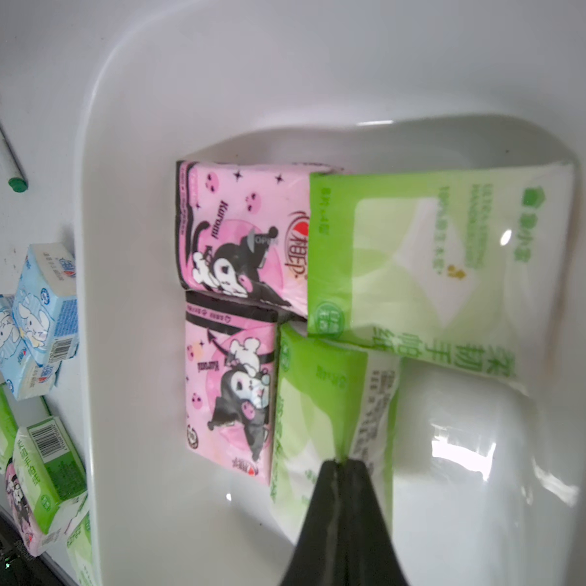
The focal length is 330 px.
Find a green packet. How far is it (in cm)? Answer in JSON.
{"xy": [436, 253], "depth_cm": 9.0}
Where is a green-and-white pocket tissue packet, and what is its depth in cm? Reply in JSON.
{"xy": [52, 472], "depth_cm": 27.3}
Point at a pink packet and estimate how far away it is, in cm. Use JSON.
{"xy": [243, 208], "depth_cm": 11.9}
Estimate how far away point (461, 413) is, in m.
0.125
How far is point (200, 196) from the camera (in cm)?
12.7
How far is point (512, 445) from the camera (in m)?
0.118
